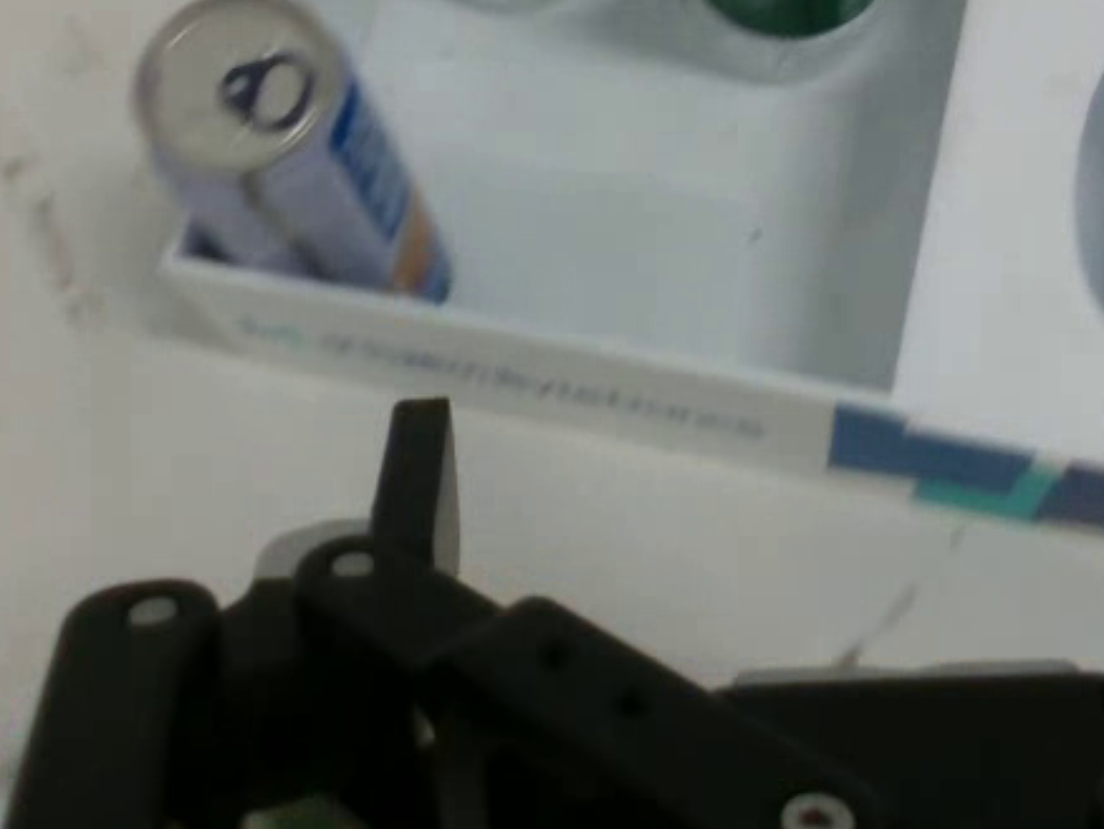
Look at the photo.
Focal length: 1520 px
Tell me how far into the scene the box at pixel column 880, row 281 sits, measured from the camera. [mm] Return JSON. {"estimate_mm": 455}
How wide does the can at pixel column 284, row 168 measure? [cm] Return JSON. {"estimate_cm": 5.3}
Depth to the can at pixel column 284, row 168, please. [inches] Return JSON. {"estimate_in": 13.9}
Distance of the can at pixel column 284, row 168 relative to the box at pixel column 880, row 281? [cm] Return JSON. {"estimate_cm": 19.2}
